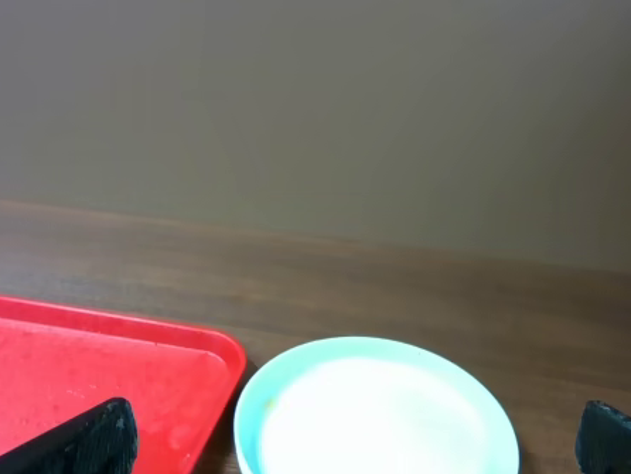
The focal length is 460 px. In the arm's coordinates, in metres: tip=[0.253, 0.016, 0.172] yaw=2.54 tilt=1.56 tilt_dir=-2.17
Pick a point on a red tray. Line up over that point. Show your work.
Red tray: at (19, 361)
Going straight down, the gripper lands: below the image
Gap right in the image ≈ -0.250 m
Gap up in the image ≈ 0.212 m
Image right, in the arm's axes = (cos(yaw), sin(yaw)) = (cos(2.54), sin(2.54)) = (-0.824, 0.566)
Image up, in the arm's axes = (-sin(yaw), cos(yaw)) = (-0.566, -0.824)
Move = gap right × image right + gap up × image up = -0.250 × (-0.824, 0.566) + 0.212 × (-0.566, -0.824) = (0.086, -0.316) m
Target = tip + move = (0.253, 0.016) + (0.086, -0.316) = (0.339, -0.300) m
Distance to move = √(0.086² + (-0.316)²) = 0.327 m
Lined up already (within 0.02 m)? 0.327 ≥ 0.02, so no
